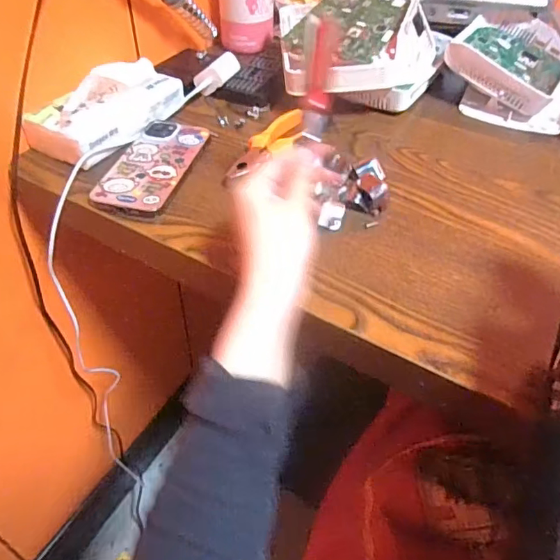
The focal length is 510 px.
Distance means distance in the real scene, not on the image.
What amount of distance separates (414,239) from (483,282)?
0.065 meters

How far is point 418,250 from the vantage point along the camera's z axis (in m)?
0.422

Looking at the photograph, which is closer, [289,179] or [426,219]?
[289,179]

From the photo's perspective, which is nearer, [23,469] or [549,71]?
[549,71]

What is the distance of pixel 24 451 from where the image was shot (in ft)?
2.187

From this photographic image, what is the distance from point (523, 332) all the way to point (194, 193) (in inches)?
11.64

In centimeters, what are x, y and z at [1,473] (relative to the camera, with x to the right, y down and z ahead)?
(-35.6, 24.6, 64.9)

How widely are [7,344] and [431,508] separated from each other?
0.496 m

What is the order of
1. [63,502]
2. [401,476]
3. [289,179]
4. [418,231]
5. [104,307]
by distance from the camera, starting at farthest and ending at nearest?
[63,502] → [104,307] → [401,476] → [418,231] → [289,179]

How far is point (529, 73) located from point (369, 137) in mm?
217

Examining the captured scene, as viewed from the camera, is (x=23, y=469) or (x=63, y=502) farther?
(x=63, y=502)

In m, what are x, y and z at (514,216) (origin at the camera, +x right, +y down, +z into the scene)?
(0.208, -0.058, 0.453)

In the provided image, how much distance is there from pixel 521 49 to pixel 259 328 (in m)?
0.542

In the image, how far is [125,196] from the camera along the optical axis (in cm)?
44.3

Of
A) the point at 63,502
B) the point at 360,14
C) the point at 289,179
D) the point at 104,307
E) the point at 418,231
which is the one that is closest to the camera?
the point at 289,179

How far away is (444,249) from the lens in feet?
1.385

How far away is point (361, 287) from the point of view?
39.2 cm

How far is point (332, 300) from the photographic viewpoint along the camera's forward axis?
38.0cm

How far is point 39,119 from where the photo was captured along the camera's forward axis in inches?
18.55

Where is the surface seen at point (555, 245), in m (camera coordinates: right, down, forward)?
(0.230, -0.029, 0.428)

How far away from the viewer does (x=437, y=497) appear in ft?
1.515

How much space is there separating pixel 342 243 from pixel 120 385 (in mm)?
490
